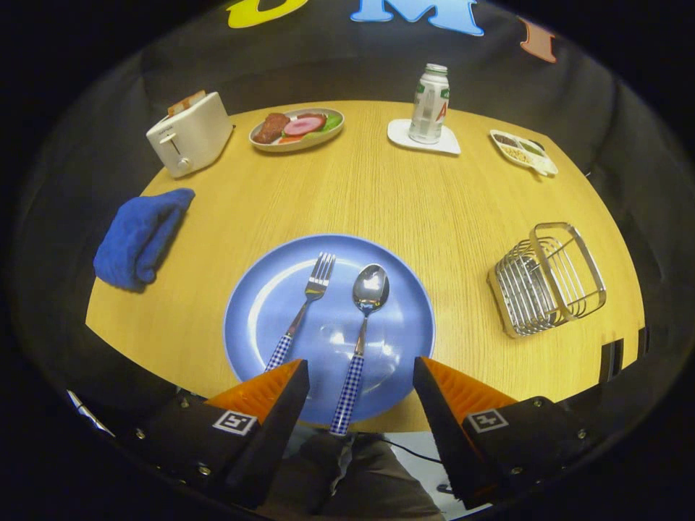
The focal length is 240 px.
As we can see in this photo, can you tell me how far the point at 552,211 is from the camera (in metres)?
0.261

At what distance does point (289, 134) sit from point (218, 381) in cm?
44.8

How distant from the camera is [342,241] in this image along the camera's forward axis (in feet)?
0.766

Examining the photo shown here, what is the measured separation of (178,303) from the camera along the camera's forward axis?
23.9cm

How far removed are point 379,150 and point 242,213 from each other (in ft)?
0.773

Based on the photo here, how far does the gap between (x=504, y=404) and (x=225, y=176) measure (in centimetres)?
46.1

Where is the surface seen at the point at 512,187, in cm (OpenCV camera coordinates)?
(25.2, -13.4, 28.8)

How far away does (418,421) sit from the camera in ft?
0.537

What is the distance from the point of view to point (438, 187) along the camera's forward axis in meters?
0.287

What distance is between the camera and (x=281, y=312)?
0.221m

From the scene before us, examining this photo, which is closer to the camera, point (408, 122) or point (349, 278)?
point (349, 278)

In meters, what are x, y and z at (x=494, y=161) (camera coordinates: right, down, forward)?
(0.254, -0.205, 0.326)

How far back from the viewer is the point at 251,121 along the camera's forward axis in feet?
1.556

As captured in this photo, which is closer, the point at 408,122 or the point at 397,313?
the point at 397,313

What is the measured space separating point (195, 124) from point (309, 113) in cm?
24.2

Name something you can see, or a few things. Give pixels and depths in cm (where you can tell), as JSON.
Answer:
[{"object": "bottle", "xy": [429, 104], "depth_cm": 27.7}, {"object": "blue plate", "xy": [257, 318], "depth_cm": 22.0}, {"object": "fork", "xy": [305, 307], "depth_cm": 22.0}, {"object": "blue cloth", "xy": [142, 239]}, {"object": "small snack tray", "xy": [524, 152], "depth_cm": 34.3}, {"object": "food dish", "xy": [297, 129], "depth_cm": 37.9}]

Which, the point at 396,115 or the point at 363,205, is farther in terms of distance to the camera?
the point at 396,115

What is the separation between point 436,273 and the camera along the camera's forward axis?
0.229 metres
